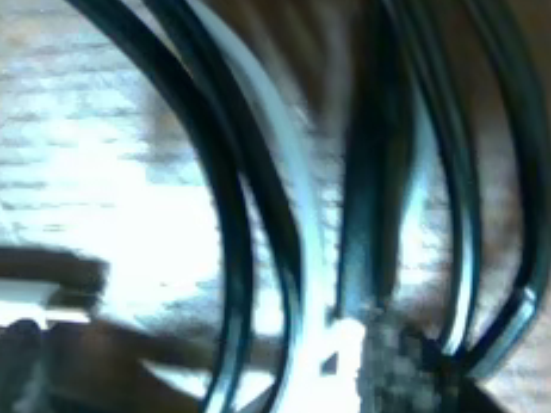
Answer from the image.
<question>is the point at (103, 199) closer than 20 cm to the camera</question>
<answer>yes</answer>
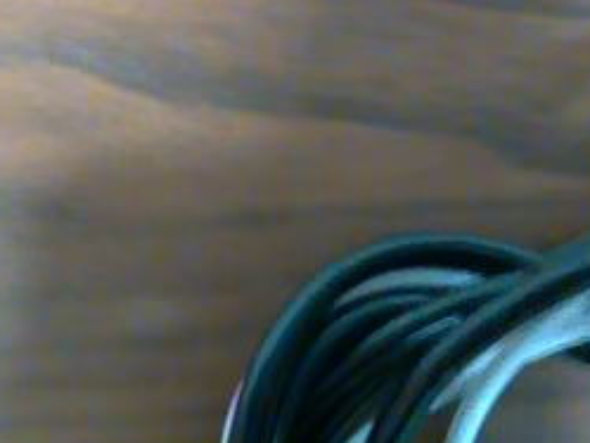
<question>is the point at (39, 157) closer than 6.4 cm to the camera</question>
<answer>no</answer>
